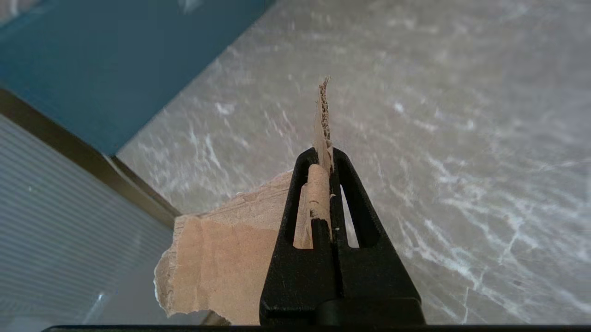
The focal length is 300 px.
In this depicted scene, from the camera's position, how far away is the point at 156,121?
45.4cm

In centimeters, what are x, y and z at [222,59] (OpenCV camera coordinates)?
(-12.5, -18.3, 50.3)

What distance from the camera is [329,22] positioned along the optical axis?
45.9 cm

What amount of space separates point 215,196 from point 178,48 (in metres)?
0.277

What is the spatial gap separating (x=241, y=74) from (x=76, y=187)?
51.3cm

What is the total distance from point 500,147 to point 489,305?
125mm

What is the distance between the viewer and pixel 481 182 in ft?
0.754

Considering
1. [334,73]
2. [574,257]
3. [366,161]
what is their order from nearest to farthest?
[574,257] < [366,161] < [334,73]

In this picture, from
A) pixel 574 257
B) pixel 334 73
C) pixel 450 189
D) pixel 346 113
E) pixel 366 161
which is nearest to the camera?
pixel 574 257

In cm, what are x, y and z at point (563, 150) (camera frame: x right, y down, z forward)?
(20.0, -1.4, 22.2)

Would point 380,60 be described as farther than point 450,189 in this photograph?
Yes

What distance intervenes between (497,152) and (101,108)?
46.7 cm

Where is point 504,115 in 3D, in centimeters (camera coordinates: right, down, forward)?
(18.0, -4.6, 25.7)

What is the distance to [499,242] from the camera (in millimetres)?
201

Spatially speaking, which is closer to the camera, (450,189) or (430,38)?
(450,189)

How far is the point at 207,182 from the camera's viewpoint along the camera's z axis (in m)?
0.335

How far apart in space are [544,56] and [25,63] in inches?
21.40

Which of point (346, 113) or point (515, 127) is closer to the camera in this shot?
point (515, 127)

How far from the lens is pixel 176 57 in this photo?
466 mm

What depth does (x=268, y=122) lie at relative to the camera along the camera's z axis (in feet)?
1.184

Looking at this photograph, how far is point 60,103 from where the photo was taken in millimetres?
371

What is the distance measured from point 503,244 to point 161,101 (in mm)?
470

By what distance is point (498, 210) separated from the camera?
0.213 m
